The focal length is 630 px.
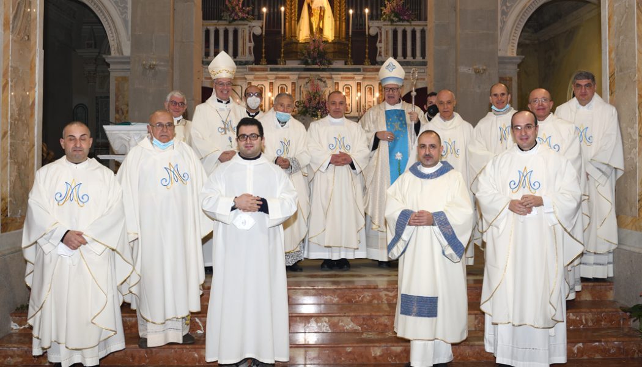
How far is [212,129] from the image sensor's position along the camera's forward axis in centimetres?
708

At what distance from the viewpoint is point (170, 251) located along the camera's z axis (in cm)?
557

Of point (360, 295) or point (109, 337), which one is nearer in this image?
point (109, 337)

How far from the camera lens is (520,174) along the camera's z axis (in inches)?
213

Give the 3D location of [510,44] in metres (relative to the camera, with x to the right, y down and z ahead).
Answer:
(3.59, -2.63, 11.88)

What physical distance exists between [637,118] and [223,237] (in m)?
4.44

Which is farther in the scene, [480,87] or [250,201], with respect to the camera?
[480,87]

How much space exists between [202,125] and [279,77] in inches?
300

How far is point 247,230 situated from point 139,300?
4.25ft

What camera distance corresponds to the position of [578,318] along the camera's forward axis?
6215 millimetres

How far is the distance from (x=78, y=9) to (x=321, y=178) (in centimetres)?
1388

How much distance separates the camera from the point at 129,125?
6.25m

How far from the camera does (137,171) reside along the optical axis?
5605mm

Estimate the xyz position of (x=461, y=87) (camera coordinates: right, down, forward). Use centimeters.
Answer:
(246, -167, 1098)

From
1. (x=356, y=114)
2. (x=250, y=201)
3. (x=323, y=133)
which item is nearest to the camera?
(x=250, y=201)

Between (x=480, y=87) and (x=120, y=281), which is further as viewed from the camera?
(x=480, y=87)

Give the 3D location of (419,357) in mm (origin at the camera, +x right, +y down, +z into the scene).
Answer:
(806, 1420, 5129)

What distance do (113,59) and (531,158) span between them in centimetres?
851

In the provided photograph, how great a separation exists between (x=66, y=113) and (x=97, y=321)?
14365mm

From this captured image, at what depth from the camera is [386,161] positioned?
25.1ft

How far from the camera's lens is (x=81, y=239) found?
5.04m

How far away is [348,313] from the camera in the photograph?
612cm

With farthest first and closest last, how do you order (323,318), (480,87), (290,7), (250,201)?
(290,7) > (480,87) > (323,318) > (250,201)
